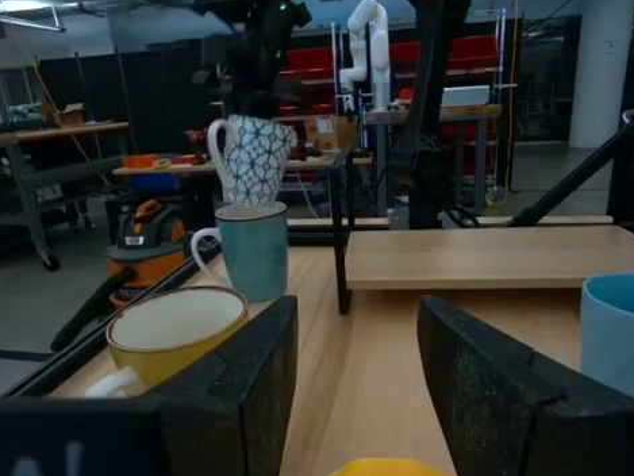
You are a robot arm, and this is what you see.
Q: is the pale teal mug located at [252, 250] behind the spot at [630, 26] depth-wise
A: no
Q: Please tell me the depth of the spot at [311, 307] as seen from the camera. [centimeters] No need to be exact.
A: 55 centimeters
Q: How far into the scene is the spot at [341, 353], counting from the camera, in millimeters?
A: 449 millimeters
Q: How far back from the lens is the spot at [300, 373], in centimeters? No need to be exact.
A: 42 centimeters
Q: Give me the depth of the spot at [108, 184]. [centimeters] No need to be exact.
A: 457 centimeters
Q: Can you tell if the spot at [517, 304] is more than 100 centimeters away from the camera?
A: no
